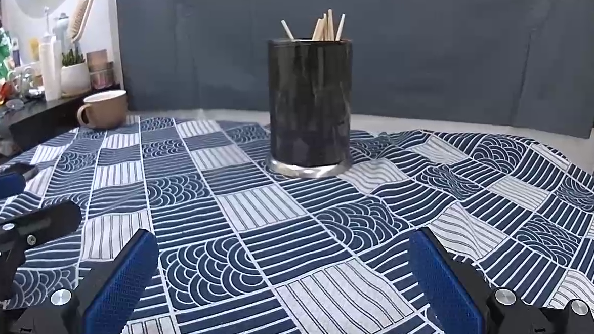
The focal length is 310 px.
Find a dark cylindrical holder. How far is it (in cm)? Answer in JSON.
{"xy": [309, 106], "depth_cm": 36.0}
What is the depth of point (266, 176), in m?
0.387
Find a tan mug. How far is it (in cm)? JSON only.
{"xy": [105, 109], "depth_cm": 57.0}
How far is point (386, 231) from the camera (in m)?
0.269
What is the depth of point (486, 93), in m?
0.518
